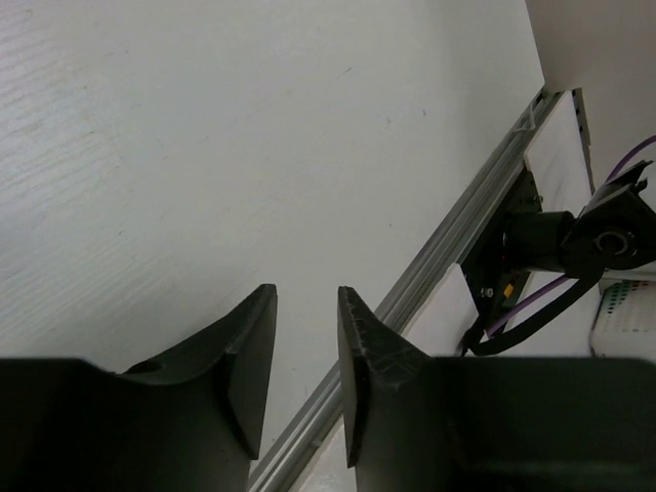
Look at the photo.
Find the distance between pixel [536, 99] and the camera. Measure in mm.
529mm
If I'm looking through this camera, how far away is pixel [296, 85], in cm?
25cm
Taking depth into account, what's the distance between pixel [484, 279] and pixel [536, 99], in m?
0.29m
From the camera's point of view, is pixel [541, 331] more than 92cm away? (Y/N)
N
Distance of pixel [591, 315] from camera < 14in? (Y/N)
N
